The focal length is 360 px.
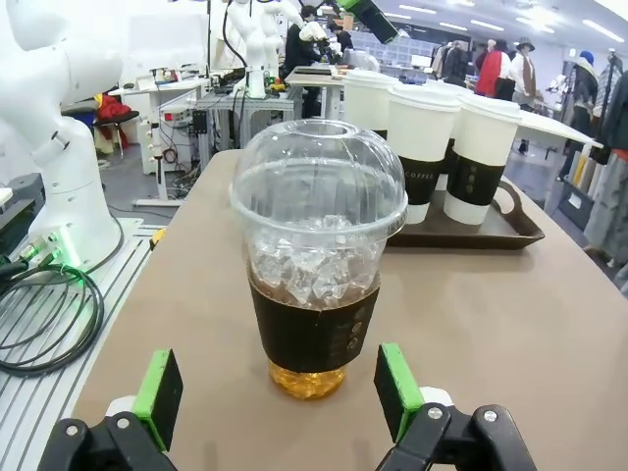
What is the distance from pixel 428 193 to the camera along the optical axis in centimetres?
42.6

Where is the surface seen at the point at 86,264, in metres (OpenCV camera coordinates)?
(-0.404, 0.035, 0.539)

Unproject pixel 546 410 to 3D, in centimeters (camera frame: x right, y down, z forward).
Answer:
(18.3, 13.2, 21.7)

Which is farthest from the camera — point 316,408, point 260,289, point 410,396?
point 316,408

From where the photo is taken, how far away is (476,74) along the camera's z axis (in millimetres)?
5391

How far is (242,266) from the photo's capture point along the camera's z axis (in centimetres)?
36.5

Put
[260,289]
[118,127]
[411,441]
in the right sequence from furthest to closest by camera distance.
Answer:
1. [118,127]
2. [260,289]
3. [411,441]

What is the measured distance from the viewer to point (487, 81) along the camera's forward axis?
4.868 m

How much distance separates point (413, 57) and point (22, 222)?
6.545 metres

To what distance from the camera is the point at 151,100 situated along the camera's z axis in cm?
192.4

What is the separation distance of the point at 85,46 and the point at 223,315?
0.490 metres

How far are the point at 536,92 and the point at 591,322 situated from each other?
17.531 ft

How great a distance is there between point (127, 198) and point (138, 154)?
1.120m

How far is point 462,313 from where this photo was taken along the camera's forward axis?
0.316m

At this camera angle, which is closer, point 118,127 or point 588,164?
point 588,164

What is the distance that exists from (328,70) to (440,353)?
90.98 inches

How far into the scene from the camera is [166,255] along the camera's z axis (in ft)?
1.221

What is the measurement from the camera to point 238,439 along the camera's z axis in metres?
0.203

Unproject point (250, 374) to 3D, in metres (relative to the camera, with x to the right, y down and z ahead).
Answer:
(-0.048, 0.097, 0.250)

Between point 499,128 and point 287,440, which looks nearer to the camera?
point 287,440

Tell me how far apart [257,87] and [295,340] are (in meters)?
2.103

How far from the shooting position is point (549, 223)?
0.505 meters

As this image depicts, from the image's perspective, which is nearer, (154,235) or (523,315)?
(523,315)
